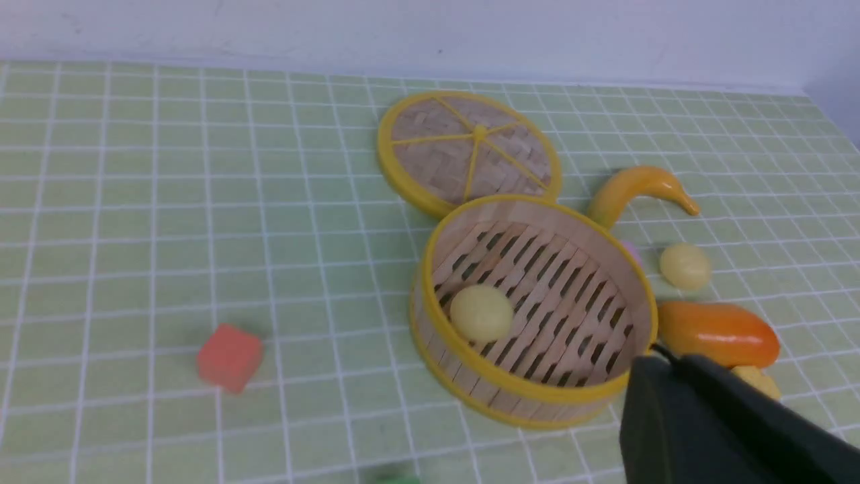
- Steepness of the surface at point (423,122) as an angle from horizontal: 11 deg
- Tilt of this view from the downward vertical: 42 deg
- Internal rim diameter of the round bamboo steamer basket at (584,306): 215 mm
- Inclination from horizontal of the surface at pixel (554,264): 1 deg
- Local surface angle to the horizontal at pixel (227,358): 2 deg
